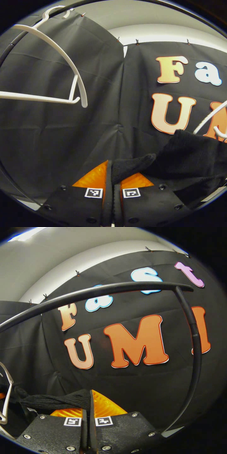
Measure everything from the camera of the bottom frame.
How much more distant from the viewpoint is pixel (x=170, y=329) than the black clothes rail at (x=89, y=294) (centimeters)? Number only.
39
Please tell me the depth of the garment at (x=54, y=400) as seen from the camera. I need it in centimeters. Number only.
8
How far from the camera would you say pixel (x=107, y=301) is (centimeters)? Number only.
67
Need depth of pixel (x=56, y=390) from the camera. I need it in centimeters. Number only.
86
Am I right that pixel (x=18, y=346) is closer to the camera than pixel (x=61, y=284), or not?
Yes.
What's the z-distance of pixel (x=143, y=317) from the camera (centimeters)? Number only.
57
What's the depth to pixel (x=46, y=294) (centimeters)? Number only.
102
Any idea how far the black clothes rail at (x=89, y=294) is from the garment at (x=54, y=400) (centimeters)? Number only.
16
